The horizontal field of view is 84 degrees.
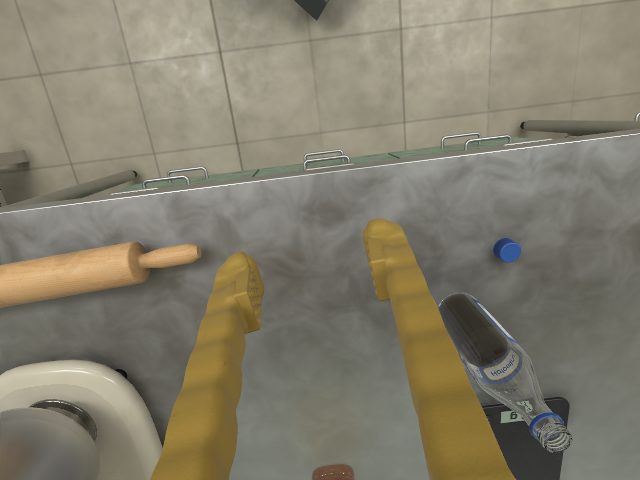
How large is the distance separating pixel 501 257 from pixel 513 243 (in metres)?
0.024

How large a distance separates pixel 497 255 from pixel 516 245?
0.028 m

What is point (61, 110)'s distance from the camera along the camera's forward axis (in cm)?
124.2

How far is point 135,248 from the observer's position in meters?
0.462

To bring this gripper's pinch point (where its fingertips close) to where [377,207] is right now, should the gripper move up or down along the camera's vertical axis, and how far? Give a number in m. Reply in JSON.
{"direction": "up", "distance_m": 0.055}

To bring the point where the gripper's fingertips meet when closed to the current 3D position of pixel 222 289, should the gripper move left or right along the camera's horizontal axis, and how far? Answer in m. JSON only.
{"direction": "left", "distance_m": 0.037}

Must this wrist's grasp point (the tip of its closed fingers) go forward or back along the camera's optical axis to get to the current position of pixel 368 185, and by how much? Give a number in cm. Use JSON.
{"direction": "forward", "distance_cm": 30.3}

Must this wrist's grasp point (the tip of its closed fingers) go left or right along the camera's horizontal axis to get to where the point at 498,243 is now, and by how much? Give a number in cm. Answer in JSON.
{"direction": "right", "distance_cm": 25.6}

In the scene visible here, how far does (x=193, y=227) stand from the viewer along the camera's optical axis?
1.595ft

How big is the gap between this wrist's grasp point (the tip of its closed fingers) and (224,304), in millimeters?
52

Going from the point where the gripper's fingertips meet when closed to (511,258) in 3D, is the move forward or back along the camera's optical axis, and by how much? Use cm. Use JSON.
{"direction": "forward", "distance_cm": 32.5}

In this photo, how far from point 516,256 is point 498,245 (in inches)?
1.10

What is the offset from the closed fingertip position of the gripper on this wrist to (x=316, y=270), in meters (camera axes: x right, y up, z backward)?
(-0.001, -0.034, -0.340)

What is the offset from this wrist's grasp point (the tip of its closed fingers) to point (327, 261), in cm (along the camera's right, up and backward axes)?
(1.4, -2.0, -33.6)

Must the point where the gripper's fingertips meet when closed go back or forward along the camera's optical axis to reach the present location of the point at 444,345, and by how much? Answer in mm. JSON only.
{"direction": "back", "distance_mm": 89}

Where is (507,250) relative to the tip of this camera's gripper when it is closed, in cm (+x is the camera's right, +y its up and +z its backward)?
(26.3, -0.4, -32.1)

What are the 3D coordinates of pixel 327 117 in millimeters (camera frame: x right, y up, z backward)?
(27, 440, -1280)

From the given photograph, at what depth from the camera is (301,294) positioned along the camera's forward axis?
525 millimetres

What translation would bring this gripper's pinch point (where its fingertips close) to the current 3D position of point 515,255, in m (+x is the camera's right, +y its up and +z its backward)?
(0.276, -0.011, -0.324)

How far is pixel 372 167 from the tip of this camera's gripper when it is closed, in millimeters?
322
